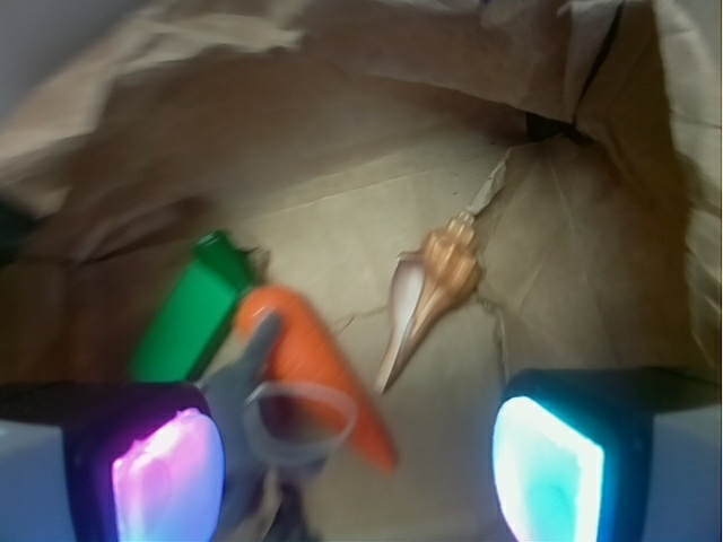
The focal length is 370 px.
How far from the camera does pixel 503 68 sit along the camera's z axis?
11.9 centimetres

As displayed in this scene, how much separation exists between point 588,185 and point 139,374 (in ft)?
0.750

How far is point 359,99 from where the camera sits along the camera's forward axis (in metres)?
0.162

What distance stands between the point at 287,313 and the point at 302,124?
0.085 m

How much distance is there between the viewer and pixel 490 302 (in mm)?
174

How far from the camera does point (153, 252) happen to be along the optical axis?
7.55 inches

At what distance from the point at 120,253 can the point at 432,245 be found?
0.160 metres

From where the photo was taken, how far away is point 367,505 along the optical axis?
171 mm

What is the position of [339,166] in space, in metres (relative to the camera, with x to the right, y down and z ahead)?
(-0.002, -0.055, 0.186)

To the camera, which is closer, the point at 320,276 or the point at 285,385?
the point at 285,385

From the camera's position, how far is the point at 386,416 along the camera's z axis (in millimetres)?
174

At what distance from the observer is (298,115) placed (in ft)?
0.531

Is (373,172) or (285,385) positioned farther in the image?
(373,172)

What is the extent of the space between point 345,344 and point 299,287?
1.41 inches

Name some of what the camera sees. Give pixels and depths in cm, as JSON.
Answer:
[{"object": "shell", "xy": [435, 287], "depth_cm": 15.5}, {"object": "orange carrot", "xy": [311, 366], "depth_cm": 15.3}]

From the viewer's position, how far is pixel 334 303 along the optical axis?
0.600ft

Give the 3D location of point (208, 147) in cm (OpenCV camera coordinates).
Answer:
(-6.0, -5.8, 16.4)
